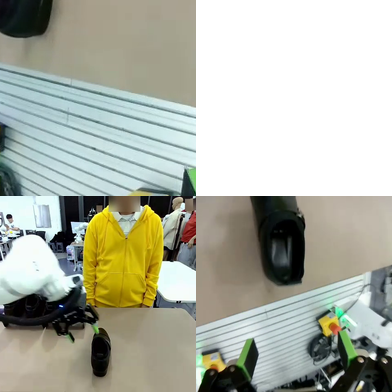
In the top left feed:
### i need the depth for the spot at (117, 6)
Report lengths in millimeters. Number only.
458

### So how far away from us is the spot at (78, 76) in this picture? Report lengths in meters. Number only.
0.519

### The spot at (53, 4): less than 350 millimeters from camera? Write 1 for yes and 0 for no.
0

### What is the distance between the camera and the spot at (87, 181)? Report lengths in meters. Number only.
0.726

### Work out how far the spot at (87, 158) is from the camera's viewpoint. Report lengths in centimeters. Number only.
71.5

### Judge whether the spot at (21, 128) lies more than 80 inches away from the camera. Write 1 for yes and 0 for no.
0

